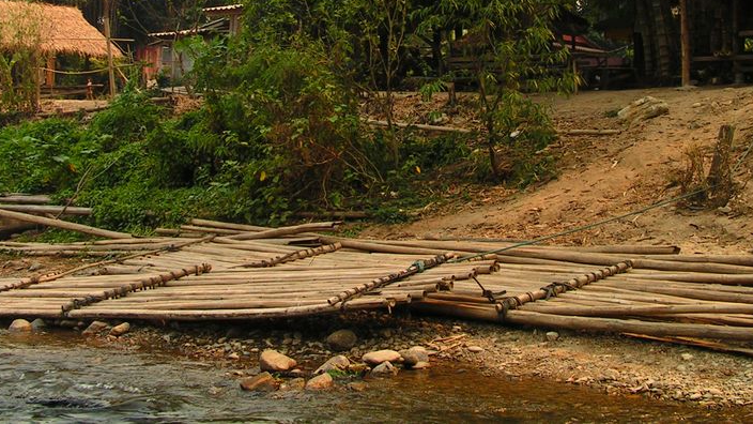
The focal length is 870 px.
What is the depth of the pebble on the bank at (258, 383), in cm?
409.4
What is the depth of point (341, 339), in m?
4.645
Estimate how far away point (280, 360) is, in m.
4.340
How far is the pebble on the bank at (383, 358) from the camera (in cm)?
430.1
